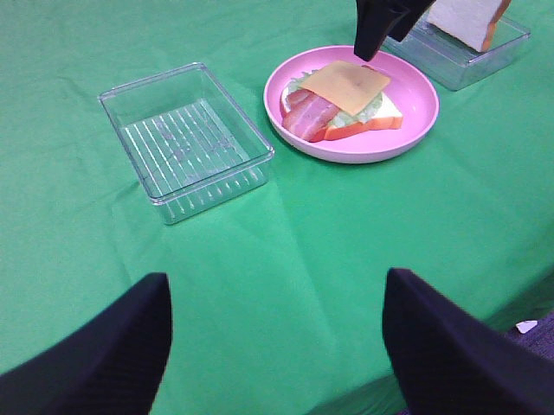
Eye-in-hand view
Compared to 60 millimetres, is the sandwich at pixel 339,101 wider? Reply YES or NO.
YES.

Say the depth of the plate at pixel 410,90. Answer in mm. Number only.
552

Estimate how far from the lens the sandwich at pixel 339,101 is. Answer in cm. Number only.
50.8

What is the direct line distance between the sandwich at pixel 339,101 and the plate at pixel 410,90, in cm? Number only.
10.9

